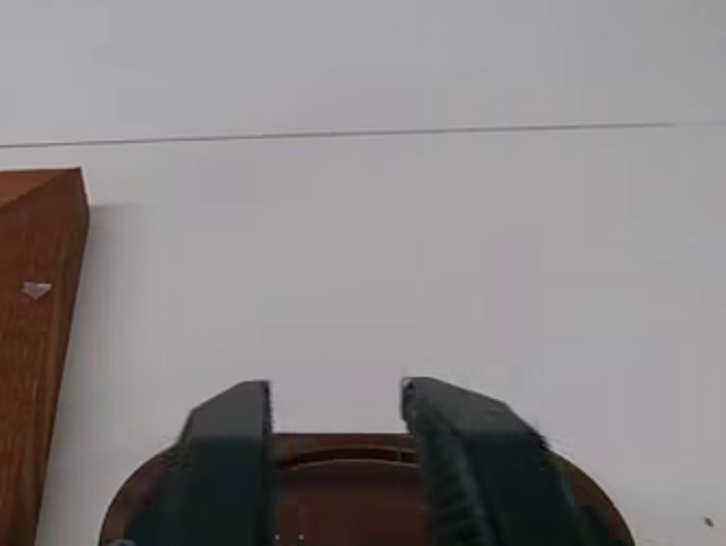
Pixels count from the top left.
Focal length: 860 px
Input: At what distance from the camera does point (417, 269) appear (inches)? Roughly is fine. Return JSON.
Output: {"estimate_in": 8}
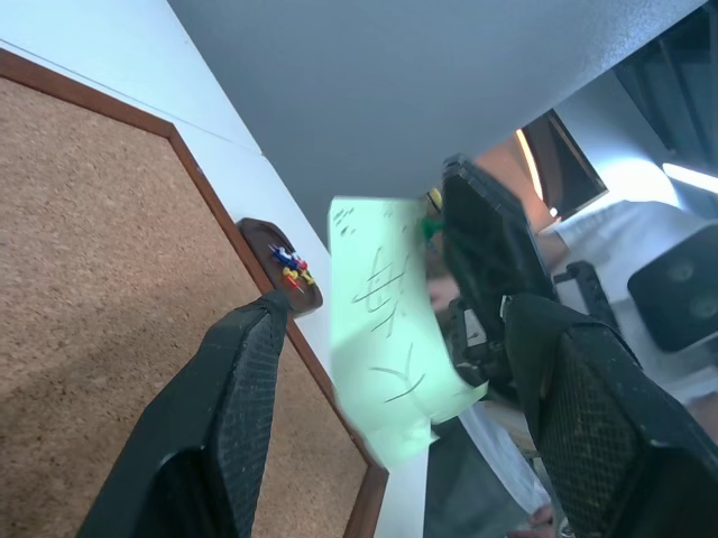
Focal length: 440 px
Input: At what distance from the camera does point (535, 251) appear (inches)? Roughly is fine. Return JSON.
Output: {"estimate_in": 5}
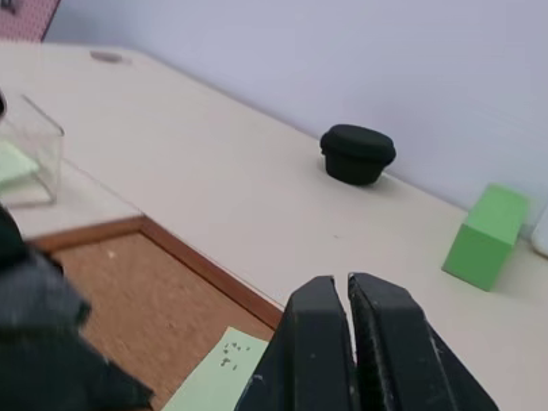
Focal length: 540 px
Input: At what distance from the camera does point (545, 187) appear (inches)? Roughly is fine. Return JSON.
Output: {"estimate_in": 24}
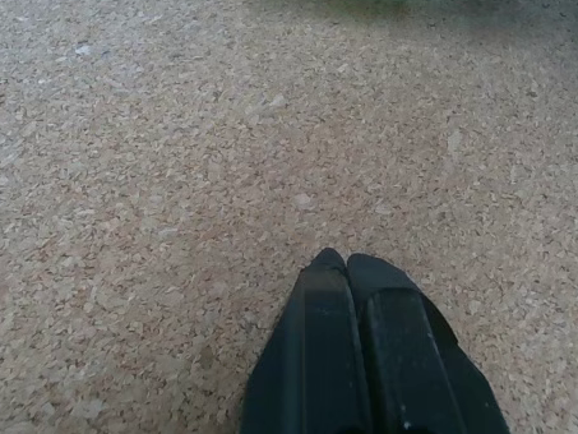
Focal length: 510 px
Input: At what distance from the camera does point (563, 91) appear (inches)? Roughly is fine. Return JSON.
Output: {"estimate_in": 6}
